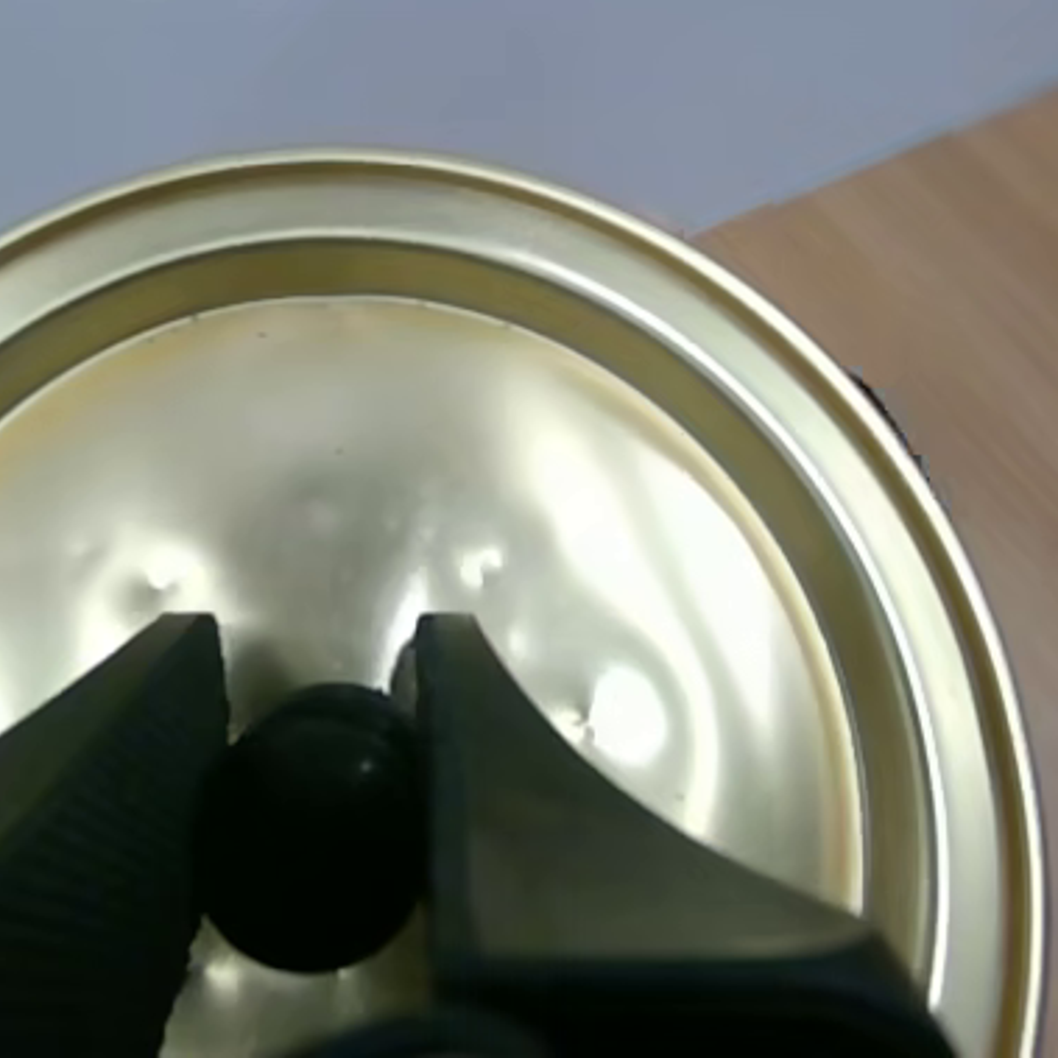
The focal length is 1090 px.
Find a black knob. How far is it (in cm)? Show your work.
Position in the image: (308, 841)
Edges: (309, 688), (309, 970)
Span in the image = 970 − 688 = 282 px
True span ≈ 2.8 cm
Distance = focal length × true span / span in the image = 1090 × 2.8 / 282 = 10.8 cm
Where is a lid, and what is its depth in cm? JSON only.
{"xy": [319, 400], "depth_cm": 15.2}
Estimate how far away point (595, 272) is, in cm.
14.9
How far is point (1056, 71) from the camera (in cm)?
50.9
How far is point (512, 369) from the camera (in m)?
0.15
